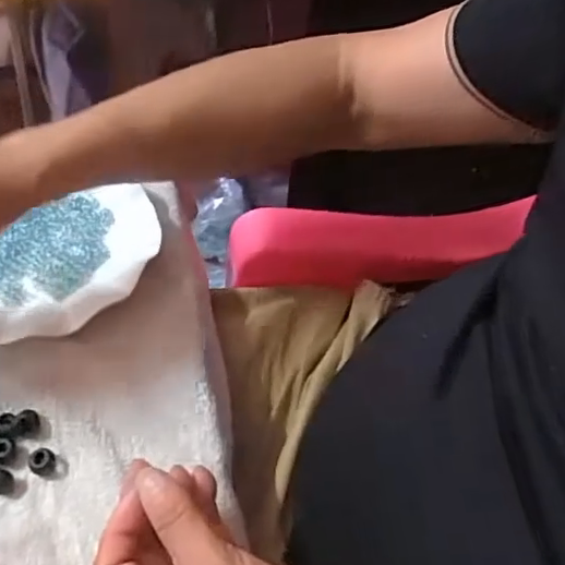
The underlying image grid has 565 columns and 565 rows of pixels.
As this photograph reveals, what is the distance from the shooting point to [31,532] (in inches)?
14.59

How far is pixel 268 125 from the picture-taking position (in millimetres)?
424

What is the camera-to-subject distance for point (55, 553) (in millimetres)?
366

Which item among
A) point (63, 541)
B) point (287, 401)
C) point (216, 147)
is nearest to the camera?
point (63, 541)

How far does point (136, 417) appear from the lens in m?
0.41

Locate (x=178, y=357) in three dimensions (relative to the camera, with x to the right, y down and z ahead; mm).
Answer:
(-75, 52, 453)

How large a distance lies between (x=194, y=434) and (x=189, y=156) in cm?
18.3

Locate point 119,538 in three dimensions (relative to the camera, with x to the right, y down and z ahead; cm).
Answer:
(-8.3, 12.9, 32.8)

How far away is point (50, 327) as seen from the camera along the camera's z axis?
1.416 feet

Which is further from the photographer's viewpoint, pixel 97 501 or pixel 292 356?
pixel 292 356

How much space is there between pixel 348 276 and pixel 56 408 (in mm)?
258

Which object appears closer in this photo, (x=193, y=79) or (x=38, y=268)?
(x=193, y=79)

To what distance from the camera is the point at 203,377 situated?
443 mm

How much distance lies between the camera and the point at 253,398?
0.49 meters

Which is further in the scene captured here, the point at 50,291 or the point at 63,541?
the point at 50,291

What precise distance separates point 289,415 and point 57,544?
0.18 meters

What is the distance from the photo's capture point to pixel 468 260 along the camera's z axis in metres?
0.54

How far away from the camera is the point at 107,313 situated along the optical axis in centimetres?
45.7

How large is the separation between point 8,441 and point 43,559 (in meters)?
0.07

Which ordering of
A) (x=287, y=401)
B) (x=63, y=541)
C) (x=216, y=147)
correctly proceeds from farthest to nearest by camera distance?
(x=287, y=401)
(x=216, y=147)
(x=63, y=541)

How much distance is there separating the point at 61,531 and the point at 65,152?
226mm

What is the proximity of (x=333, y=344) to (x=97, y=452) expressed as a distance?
7.86 inches

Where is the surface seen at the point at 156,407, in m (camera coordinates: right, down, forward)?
(-0.083, 0.082, 0.421)
